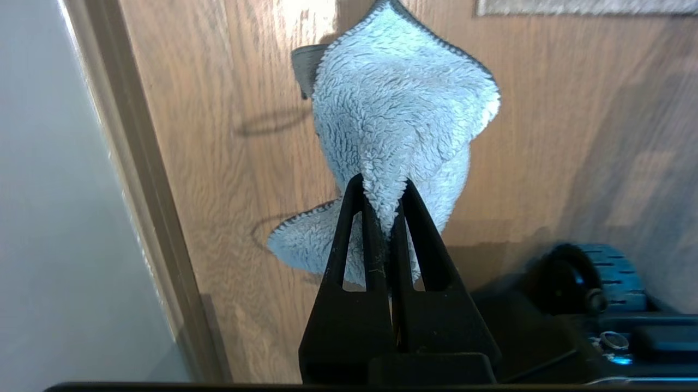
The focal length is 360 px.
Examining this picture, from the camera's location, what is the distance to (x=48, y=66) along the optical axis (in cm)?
31.4

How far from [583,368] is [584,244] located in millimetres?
217

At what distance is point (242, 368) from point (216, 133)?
468 millimetres

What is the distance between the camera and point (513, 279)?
58.1 centimetres

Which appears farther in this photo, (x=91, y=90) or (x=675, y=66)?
(x=675, y=66)

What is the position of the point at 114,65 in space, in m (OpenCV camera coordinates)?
(-0.253, -0.148, 0.382)

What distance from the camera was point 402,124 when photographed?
0.115 meters

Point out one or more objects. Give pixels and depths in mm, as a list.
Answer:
- pale grey fluffy cloth (398, 104): 118 mm

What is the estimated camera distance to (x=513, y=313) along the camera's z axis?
1.608 feet

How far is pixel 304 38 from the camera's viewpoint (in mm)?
411

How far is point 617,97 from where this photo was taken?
1.452 ft

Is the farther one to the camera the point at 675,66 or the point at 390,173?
the point at 675,66

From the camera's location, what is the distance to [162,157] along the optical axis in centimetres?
47.6

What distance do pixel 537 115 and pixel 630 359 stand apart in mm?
288

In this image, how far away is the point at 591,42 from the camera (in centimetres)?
41.2

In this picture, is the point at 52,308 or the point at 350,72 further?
the point at 52,308

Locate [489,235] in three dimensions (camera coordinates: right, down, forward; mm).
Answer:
(213, 51, 541)

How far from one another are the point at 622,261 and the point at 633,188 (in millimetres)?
121
